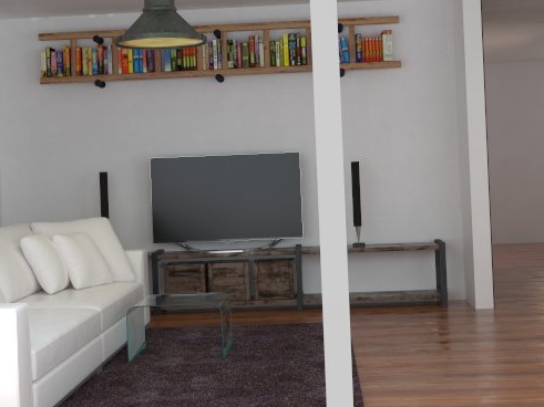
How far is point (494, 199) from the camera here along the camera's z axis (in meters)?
13.6

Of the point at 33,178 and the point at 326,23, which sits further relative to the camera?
the point at 33,178

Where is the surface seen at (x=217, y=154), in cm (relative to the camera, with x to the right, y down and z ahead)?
(-45, -41, 820)

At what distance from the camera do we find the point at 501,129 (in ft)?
44.6

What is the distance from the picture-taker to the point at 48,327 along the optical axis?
4768 mm

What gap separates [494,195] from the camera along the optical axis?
1363cm

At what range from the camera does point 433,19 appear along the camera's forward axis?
8085mm

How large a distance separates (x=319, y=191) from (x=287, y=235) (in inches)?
190

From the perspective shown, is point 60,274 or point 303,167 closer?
point 60,274

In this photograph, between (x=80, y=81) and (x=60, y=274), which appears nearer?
(x=60, y=274)

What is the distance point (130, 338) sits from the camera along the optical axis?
5.88 m

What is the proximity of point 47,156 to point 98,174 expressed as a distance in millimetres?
461

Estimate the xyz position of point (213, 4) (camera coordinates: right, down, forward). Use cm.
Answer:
(-48, -163, 799)

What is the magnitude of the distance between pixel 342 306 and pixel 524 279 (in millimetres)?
6578

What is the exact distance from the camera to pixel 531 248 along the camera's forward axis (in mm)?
12737

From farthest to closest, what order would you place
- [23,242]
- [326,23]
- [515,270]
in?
[515,270], [23,242], [326,23]

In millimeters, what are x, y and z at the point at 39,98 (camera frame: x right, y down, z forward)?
(-1969, -886, 8261)

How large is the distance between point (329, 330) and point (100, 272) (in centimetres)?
352

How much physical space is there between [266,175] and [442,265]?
1.58 m

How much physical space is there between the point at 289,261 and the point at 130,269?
161 centimetres

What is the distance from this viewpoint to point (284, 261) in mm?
7916

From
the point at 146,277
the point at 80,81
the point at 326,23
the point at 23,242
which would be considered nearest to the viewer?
the point at 326,23

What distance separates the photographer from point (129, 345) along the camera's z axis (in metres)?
5.84
